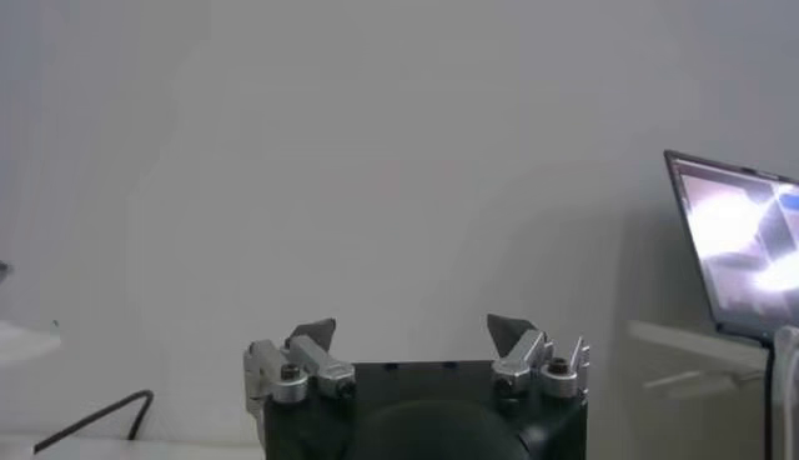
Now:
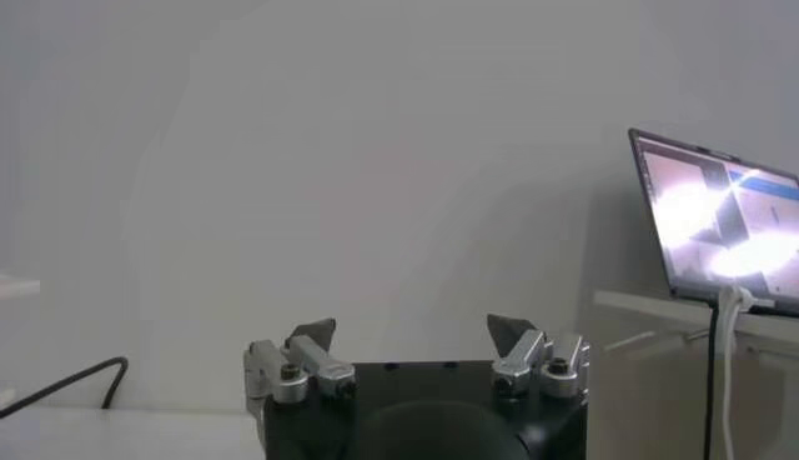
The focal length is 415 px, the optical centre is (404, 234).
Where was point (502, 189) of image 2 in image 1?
[530, 216]
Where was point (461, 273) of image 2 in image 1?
[488, 303]
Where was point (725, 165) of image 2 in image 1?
[773, 186]
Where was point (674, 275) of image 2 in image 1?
[719, 308]
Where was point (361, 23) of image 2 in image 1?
[384, 52]
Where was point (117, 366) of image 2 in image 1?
[143, 399]
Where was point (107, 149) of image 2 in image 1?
[138, 183]
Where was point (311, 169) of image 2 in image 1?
[334, 199]
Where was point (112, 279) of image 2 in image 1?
[140, 310]
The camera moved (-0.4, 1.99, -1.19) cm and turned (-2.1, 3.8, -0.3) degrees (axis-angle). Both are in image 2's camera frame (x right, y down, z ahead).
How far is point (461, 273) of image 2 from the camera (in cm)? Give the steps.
Match in image 1: (488, 303)
Lens distortion: small
With the camera's turn undone = (488, 303) rotated by (2.1, -3.8, 0.3) degrees = (459, 287)
Parallax in y = 287 - 273 = 14 px
Pixels from centre = 287 - 234 = 53 px
Depth = (focal length * move down - pixels from centre * move ahead) / parallax = (415 * 1.99 - 53 * (-1.19)) / 14 = (825.85 - (-63.07)) / 14 = 888.92 / 14 = 63.5 cm
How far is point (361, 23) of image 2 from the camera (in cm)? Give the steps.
Match in image 1: (384, 52)
Lens distortion: small
With the camera's turn undone = (384, 52) rotated by (2.1, -3.8, 0.3) degrees = (357, 32)
Parallax in y = 32 - 23 = 9 px, too small to triangulate
Estimated depth: about 57.4 cm
